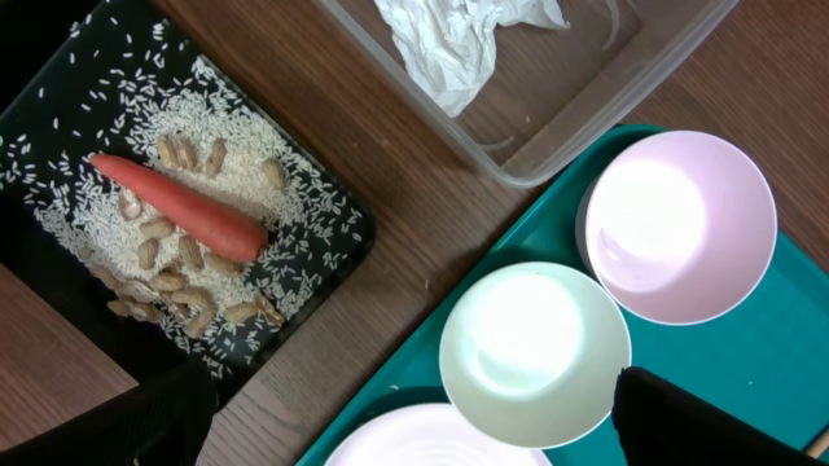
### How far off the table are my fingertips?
Approx. 21.1 centimeters.

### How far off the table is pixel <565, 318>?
Approx. 1.8 centimeters.

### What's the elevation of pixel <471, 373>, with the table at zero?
Approx. 1.9 centimeters.

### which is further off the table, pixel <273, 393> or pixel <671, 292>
Pixel <671, 292>.

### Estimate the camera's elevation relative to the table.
Approx. 30.4 centimeters.

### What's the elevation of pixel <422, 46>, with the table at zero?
Approx. 1.6 centimeters.

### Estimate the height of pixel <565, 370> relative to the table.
Approx. 1.7 centimeters.

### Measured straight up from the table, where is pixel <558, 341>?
Approx. 1.6 centimeters.

